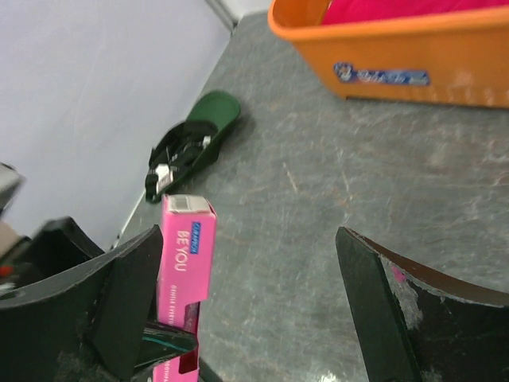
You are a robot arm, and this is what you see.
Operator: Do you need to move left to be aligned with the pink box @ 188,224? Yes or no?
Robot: yes
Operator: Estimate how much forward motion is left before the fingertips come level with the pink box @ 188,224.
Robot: 3.0 cm
